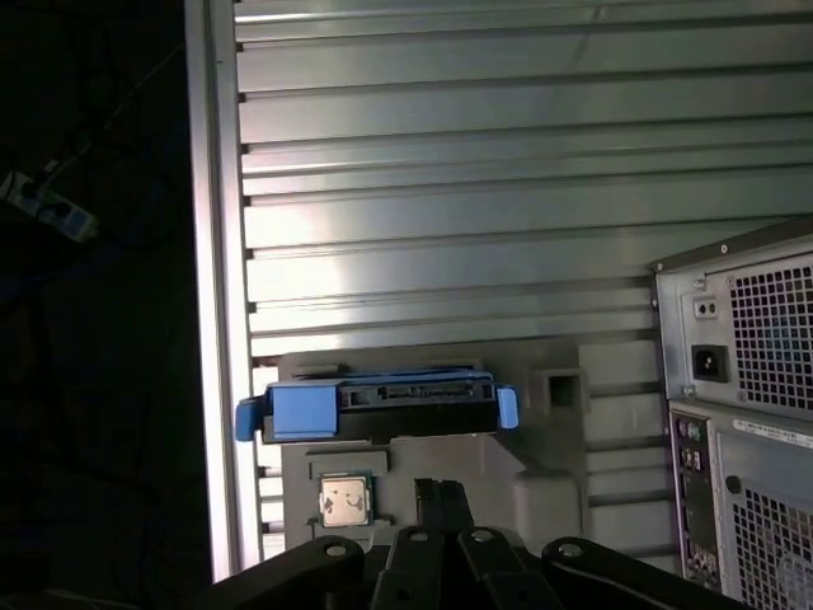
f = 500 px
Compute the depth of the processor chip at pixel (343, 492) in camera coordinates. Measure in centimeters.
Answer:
34.3 centimeters.
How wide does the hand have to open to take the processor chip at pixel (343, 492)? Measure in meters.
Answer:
0.035 meters.
